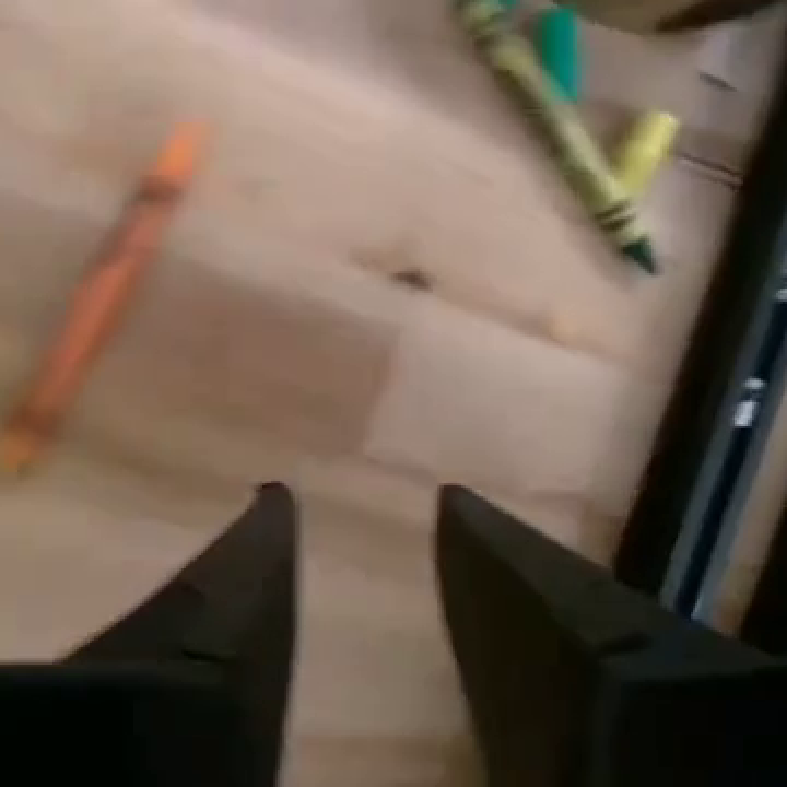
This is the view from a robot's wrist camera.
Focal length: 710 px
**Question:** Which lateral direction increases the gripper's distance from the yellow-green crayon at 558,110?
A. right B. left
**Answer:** B

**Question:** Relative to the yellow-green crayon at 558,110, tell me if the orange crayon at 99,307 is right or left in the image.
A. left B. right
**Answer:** A

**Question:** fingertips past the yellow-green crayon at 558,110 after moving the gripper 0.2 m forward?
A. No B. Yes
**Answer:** B

